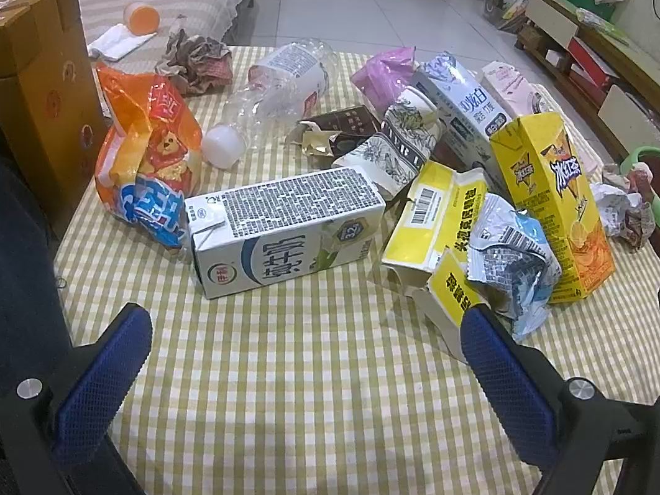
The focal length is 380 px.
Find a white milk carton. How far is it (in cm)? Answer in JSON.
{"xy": [284, 229], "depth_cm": 20.0}
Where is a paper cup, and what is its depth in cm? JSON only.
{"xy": [394, 151], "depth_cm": 25.5}
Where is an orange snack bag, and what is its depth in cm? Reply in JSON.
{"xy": [148, 156], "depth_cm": 23.3}
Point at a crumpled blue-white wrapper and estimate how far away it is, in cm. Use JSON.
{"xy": [512, 262], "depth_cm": 19.5}
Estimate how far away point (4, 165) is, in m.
0.245
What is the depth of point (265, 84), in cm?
31.5
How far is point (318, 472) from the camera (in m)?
0.155
